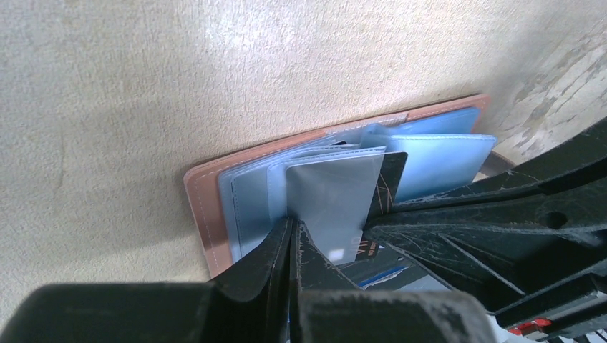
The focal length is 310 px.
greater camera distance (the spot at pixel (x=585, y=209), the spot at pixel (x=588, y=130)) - the spot at pixel (x=588, y=130)
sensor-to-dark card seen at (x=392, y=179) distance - 14.8 centimetres
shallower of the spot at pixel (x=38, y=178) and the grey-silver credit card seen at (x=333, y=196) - the spot at pixel (x=38, y=178)
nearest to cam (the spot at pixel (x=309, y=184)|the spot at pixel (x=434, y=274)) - the spot at pixel (x=309, y=184)
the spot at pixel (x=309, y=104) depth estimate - 11.7 centimetres
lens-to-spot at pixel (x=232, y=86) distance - 9.8 centimetres
